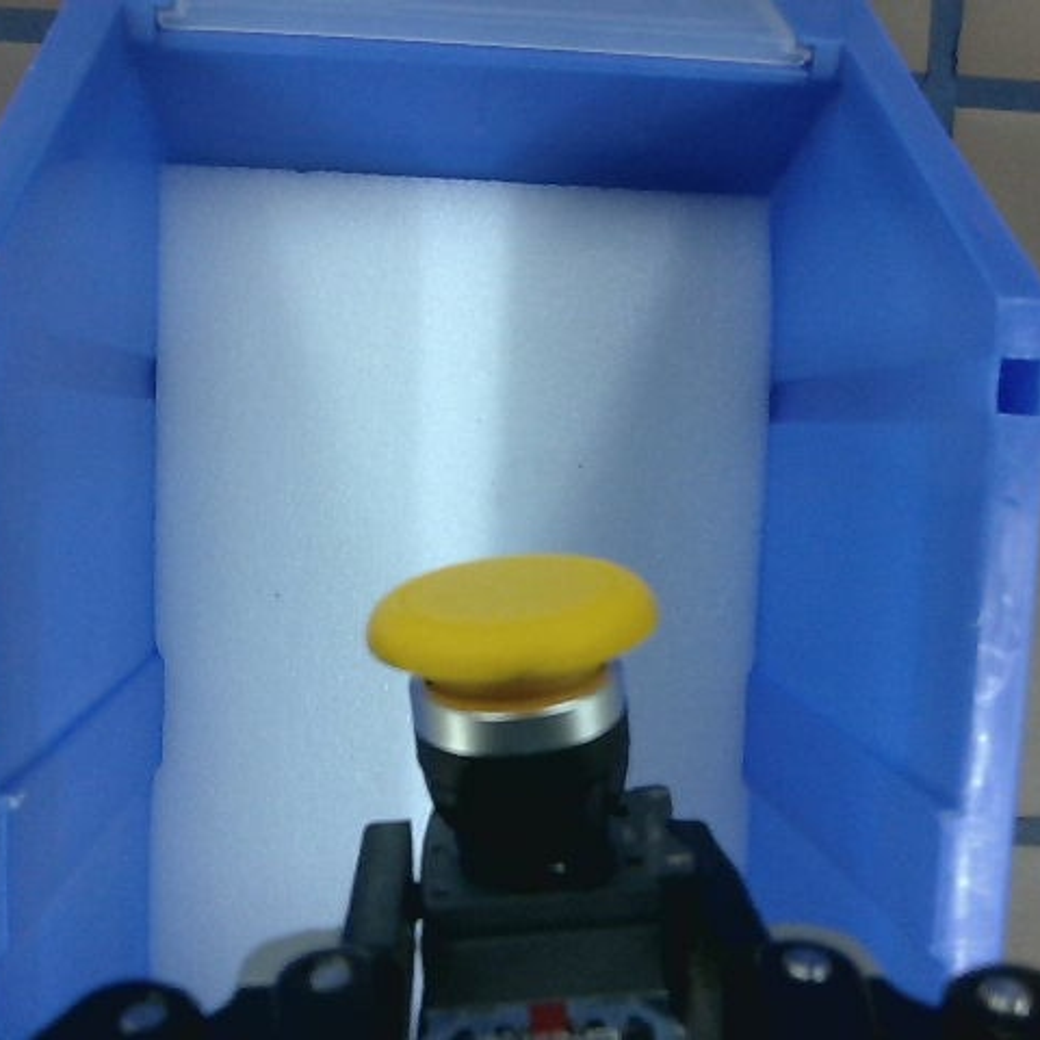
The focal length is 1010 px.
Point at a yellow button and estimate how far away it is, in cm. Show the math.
Pixel: (503, 622)
Edge pixels: (368, 635), (656, 613)
Size in the image = √((656 - 368)² + (635 - 613)²) = 289 px
Physical size ≈ 4.2 cm
Depth = focal length · physical size / size in the image = 1010 · 4.2 / 289 = 14.7 cm
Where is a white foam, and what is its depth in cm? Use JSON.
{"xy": [421, 373], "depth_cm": 28.5}
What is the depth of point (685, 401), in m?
0.288
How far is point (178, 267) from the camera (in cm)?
27.8
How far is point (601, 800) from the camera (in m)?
0.144
